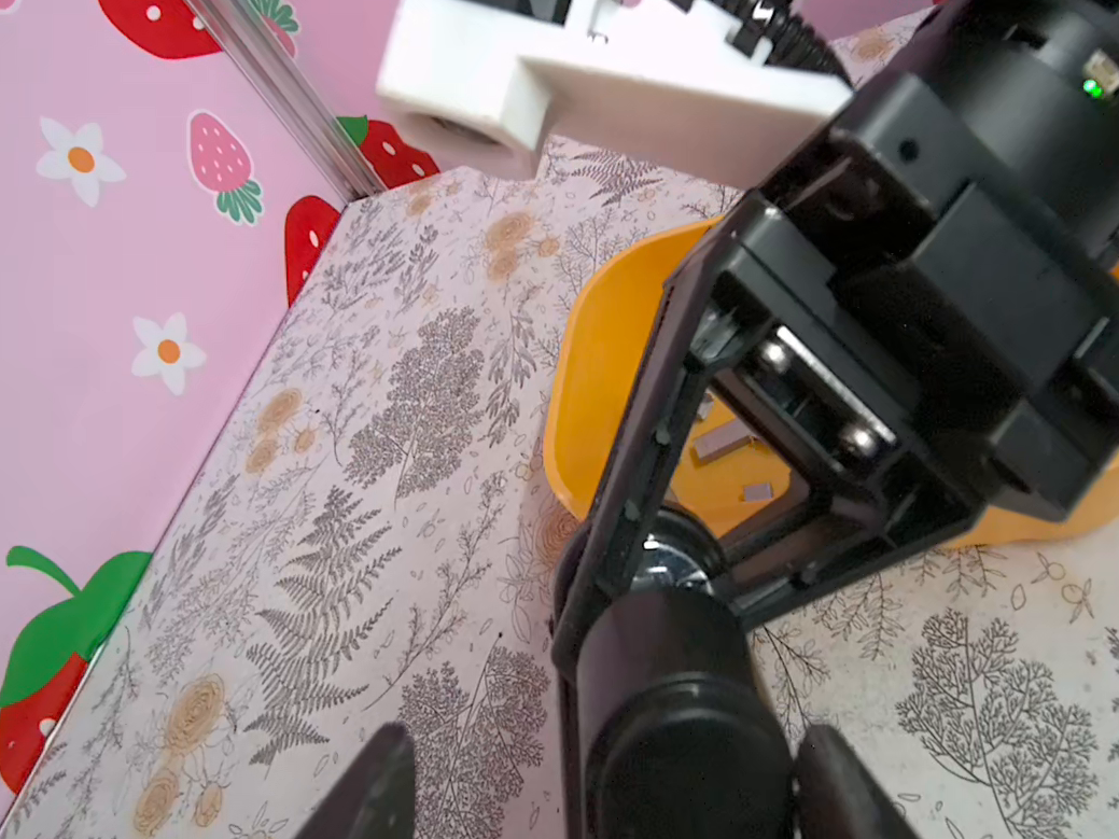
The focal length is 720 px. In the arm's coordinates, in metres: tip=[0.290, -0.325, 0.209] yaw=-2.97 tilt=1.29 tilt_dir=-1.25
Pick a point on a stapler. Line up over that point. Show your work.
Stapler: pixel (668, 700)
Spot straight below the gripper: (603, 764)
Offset right in the picture ≈ 0.012 m
Offset up in the picture ≈ 0.003 m
Picture right, in the arm's axes = (cos(yaw), sin(yaw)) = (cos(-2.97), sin(-2.97)) = (-0.985, -0.171)
Picture up, in the arm's axes = (-sin(yaw), cos(yaw)) = (0.171, -0.985)
Move = offset right × picture right + offset up × picture up = 0.012 × (-0.985, -0.171) + 0.003 × (0.171, -0.985) = (-0.011, -0.005) m
New position = tip + move = (0.290, -0.325) + (-0.011, -0.005) = (0.279, -0.330) m
Length of the move = √((-0.011)² + (-0.005)²) = 0.012 m
Lined up to begin with (within 0.02 m)? 0.012 < 0.02, so yes
